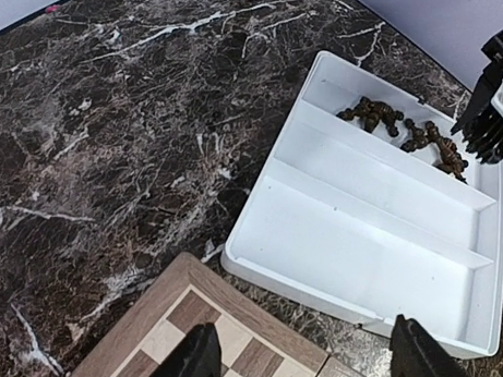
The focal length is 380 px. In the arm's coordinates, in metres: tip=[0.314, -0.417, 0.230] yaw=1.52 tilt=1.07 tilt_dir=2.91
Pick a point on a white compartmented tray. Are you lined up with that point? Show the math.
White compartmented tray: pixel (351, 228)
Going straight down, the gripper lands at: (218, 360)
Gap right in the picture: about 0.120 m
Gap up in the picture: about 0.131 m
Picture right, in the arm's axes = (cos(yaw), sin(yaw)) = (cos(1.52), sin(1.52)) = (0.051, 0.999)
Picture up, in the arm's axes = (-sin(yaw), cos(yaw)) = (-0.999, 0.051)
Move = gap right * picture right + gap up * picture up = 0.120 * (0.051, 0.999) + 0.131 * (-0.999, 0.051) = (-0.125, 0.127) m
New position = tip + move = (0.314, -0.417) + (-0.125, 0.127) = (0.189, -0.290) m
Distance to move = sqrt((-0.125)^2 + 0.127^2) = 0.178 m
Lined up (within 0.02 m)? 0.178 >= 0.02, so no
